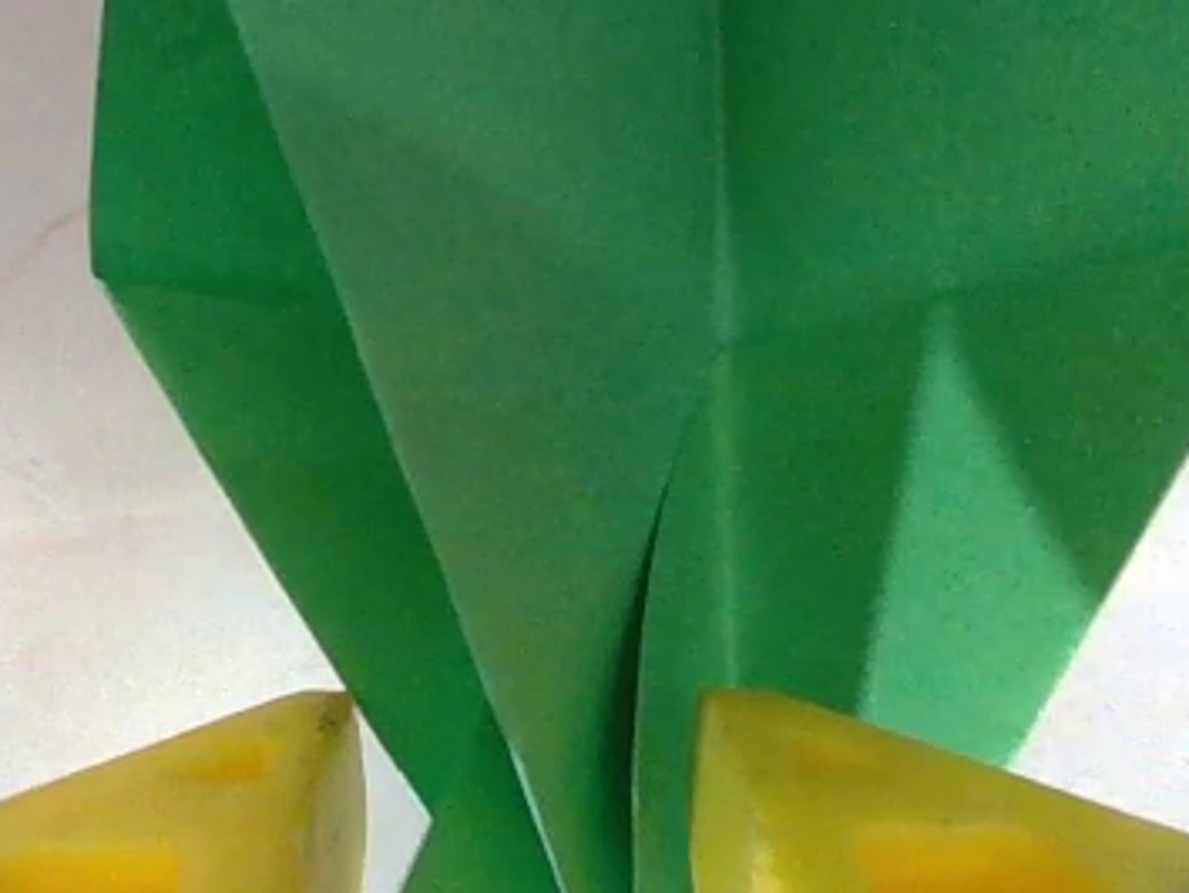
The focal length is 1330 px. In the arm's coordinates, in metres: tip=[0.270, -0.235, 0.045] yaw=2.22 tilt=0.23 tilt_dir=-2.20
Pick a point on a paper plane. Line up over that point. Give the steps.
Paper plane: at (770, 68)
Going straight down, the gripper lands at: (524, 758)
Error right in the image ≈ 0.018 m
Error up in the image ≈ 0.047 m
Image right, in the arm's axes = (cos(yaw), sin(yaw)) = (cos(2.22), sin(2.22)) = (-0.605, 0.797)
Image up, in the arm's axes = (-sin(yaw), cos(yaw)) = (-0.797, -0.605)
Move = error right × image right + error up × image up = 0.018 × (-0.605, 0.797) + 0.047 × (-0.797, -0.605) = (-0.048, -0.014) m
Target = tip + move = (0.270, -0.235) + (-0.048, -0.014) = (0.222, -0.249) m
Distance to move = √((-0.048)² + (-0.014)²) = 0.050 m
Lined up to begin with (within 0.02 m)? 0.050 ≥ 0.02, so no
